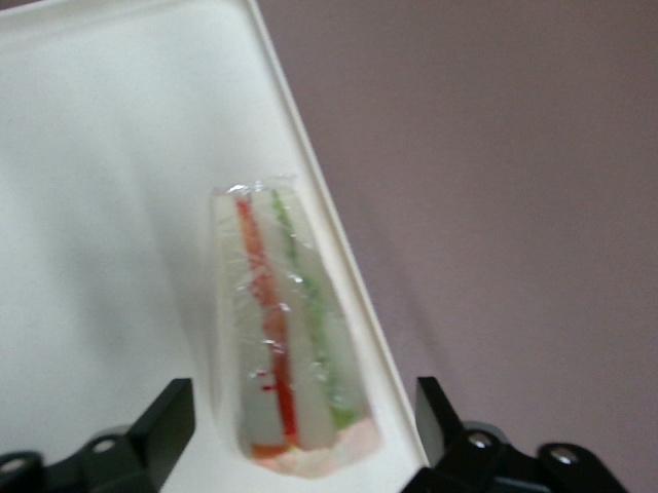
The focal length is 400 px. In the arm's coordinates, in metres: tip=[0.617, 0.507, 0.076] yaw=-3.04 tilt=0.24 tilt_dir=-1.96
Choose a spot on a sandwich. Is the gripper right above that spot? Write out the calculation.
Sandwich: pixel (286, 343)
Going straight down, the gripper lands at: (305, 365)
Offset right in the picture ≈ -0.009 m
Offset up in the picture ≈ 0.010 m
Picture right, in the arm's axes = (cos(yaw), sin(yaw)) = (cos(-3.04), sin(-3.04)) = (-0.995, -0.101)
Picture up, in the arm's axes = (-sin(yaw), cos(yaw)) = (0.101, -0.995)
Move = offset right × picture right + offset up × picture up = -0.009 × (-0.995, -0.101) + 0.010 × (0.101, -0.995) = (0.010, -0.009) m
Goal = tip + move = (0.617, 0.507) + (0.010, -0.009) = (0.627, 0.498) m
Length of the move = √(0.010² + (-0.009)²) = 0.013 m
Lined up (within 0.02 m)? 0.013 < 0.02, so yes
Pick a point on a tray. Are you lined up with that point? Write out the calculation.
Tray: pixel (114, 206)
Going straight down, the gripper lands at: (305, 365)
Offset right in the picture ≈ -0.109 m
Offset up in the picture ≈ 0.085 m
Picture right, in the arm's axes = (cos(yaw), sin(yaw)) = (cos(-3.04), sin(-3.04)) = (-0.995, -0.101)
Picture up, in the arm's axes = (-sin(yaw), cos(yaw)) = (0.101, -0.995)
Move = offset right × picture right + offset up × picture up = -0.109 × (-0.995, -0.101) + 0.085 × (0.101, -0.995) = (0.117, -0.074) m
Goal = tip + move = (0.617, 0.507) + (0.117, -0.074) = (0.734, 0.433) m
Length of the move = √(0.117² + (-0.074)²) = 0.138 m
Lined up (within 0.02 m)? 0.138 ≥ 0.02, so no
